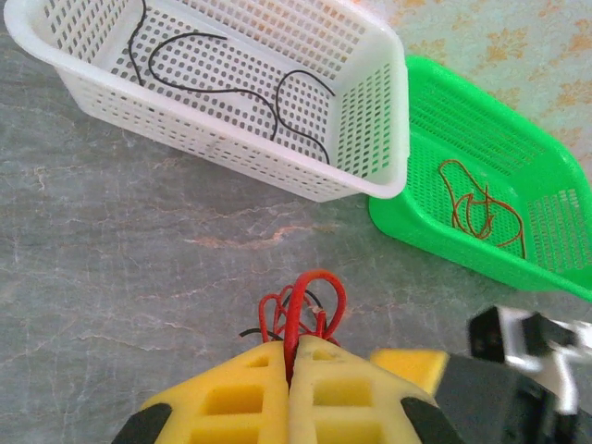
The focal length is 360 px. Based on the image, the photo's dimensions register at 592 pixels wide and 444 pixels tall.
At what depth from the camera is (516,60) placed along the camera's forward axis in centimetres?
48.2

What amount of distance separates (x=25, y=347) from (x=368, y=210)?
373 mm

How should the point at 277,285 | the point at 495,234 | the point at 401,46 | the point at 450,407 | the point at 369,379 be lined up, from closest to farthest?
the point at 369,379
the point at 450,407
the point at 277,285
the point at 401,46
the point at 495,234

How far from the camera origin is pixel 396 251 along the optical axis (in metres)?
0.461

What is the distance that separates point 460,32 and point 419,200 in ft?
0.721

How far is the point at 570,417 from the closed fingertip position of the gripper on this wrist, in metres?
0.161

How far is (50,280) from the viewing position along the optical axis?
0.286 m

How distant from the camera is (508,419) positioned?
159 mm

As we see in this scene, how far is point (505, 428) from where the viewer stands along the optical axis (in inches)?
6.15

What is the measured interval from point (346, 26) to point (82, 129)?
0.331 meters

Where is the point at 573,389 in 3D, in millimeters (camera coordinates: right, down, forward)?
(151, 89, 193)

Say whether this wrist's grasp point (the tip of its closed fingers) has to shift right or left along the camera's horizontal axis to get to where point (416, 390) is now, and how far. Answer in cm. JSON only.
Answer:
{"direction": "right", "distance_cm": 2.1}

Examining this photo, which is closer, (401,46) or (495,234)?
(401,46)

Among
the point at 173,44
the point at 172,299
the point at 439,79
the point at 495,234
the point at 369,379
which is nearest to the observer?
the point at 369,379

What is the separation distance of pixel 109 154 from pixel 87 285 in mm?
127

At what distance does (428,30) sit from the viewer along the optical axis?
0.463 meters

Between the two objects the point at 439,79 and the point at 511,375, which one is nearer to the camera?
the point at 511,375

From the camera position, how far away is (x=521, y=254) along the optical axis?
57.1 centimetres

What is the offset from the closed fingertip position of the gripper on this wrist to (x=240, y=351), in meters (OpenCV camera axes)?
(-0.047, 0.083, 0.237)

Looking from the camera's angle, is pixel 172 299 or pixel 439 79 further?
pixel 439 79

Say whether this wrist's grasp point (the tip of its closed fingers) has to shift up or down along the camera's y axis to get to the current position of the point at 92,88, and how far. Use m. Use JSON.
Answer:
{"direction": "up", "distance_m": 0.141}

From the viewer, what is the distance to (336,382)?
7.1 centimetres

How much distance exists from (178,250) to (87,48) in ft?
0.686

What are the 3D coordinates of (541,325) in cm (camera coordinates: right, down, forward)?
(15.0, 6.1, 21.7)

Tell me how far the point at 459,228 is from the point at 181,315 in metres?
0.403

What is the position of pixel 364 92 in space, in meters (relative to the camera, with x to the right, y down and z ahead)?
(0.094, -0.166, 0.464)

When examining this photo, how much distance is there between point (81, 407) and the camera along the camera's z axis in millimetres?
265
